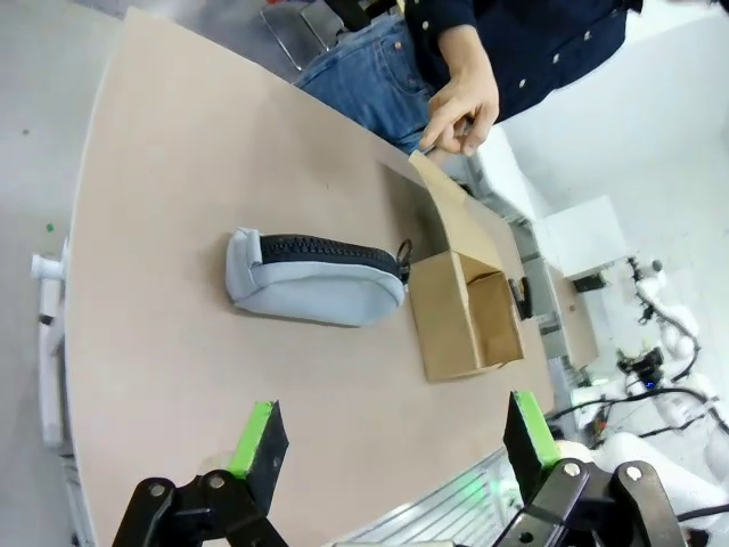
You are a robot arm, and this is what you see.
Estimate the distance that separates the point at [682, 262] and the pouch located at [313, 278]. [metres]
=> Somewhere around 3.510m.
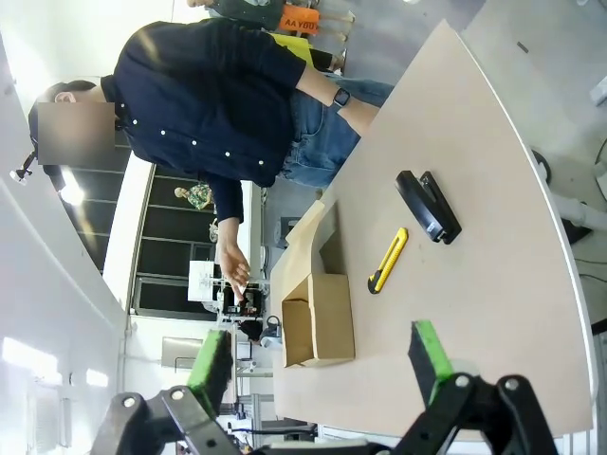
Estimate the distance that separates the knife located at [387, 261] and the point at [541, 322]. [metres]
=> Somewhere around 0.314m.
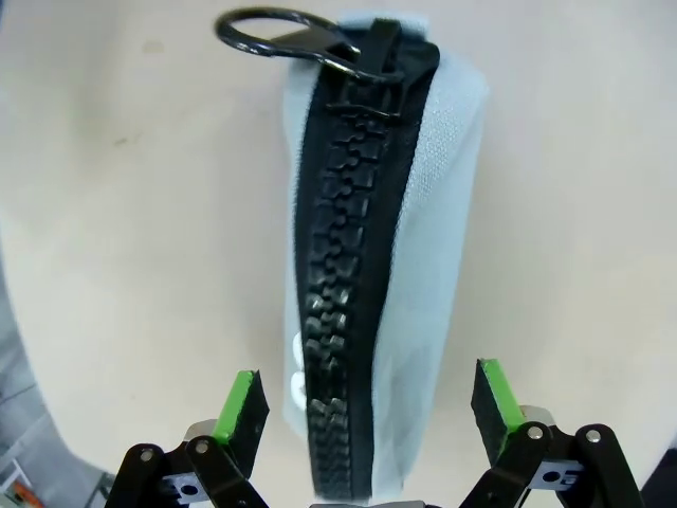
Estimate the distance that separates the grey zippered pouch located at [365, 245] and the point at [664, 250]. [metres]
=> Somewhere around 0.203m.
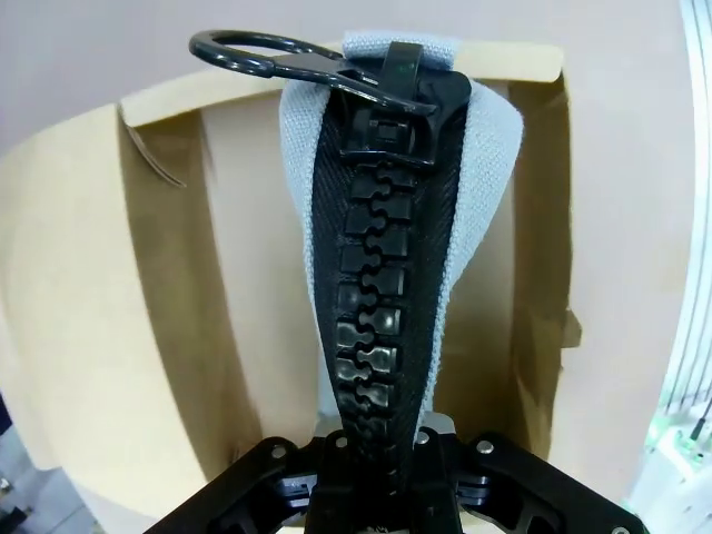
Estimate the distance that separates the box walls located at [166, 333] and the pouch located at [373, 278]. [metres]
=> Somewhere around 0.135m.
